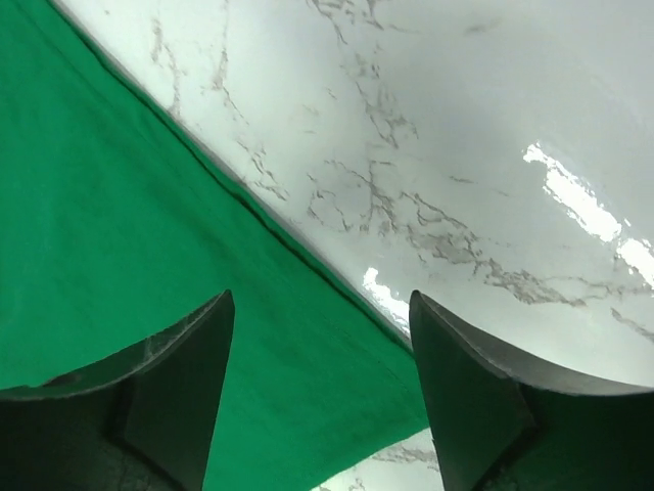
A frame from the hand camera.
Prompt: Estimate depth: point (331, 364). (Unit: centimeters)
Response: Its depth is about 18.5 cm.

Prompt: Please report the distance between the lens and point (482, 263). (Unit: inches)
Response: Point (482, 263) sits about 5.9 in away.

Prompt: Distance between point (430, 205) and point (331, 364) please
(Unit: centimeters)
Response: roughly 8.7 cm

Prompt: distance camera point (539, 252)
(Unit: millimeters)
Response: Its depth is about 143 mm.

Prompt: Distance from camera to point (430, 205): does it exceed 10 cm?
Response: Yes

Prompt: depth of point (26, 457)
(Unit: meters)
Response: Close to 0.052 m.

